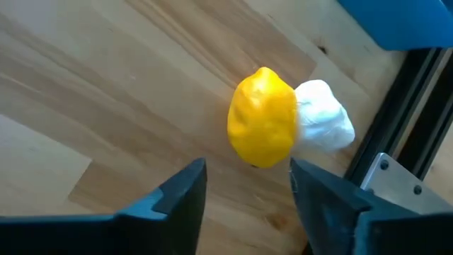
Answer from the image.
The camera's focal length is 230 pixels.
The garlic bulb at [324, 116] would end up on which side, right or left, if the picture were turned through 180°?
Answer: left
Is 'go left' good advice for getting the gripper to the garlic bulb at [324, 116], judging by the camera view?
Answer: no
